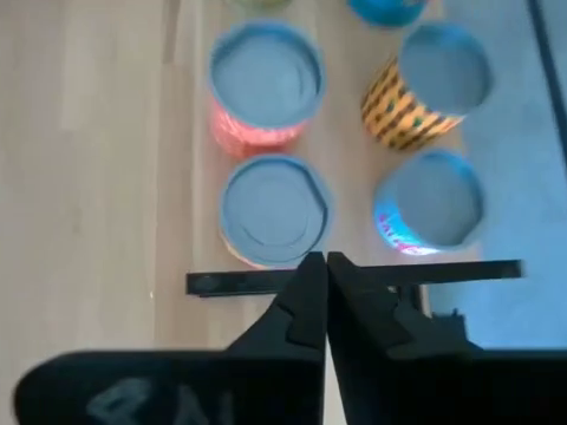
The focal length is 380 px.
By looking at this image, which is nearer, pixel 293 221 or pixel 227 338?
pixel 293 221

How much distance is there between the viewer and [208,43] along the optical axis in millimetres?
264

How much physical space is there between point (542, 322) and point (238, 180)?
156.6 cm

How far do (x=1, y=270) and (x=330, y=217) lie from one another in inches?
12.17

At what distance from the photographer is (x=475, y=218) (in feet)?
0.78

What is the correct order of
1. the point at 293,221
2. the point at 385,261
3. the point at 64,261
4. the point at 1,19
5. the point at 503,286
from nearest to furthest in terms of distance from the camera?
the point at 293,221, the point at 385,261, the point at 64,261, the point at 1,19, the point at 503,286

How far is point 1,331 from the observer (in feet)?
1.08

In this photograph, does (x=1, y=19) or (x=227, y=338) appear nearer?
(x=227, y=338)

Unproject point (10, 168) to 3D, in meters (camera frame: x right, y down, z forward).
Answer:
(-0.261, -0.042, 0.360)

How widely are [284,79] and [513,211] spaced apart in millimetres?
1521

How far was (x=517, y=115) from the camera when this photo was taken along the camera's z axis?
1.55 m

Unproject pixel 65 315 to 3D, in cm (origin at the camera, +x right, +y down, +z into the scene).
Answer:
(-19.7, 9.3, 34.2)

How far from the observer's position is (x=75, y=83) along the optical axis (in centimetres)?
39.0

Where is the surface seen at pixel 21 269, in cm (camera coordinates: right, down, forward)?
(-23.8, 5.2, 34.3)

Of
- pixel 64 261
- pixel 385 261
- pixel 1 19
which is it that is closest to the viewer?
pixel 385 261

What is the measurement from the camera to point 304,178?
0.23 meters

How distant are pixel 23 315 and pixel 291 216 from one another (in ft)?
0.91

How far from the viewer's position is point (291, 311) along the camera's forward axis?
7.1 centimetres

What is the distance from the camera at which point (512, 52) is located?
5.306ft

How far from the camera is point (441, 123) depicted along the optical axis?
232 mm

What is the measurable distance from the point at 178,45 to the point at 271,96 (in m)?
0.27

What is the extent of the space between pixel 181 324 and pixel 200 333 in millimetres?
20

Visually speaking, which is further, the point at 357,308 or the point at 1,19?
the point at 1,19
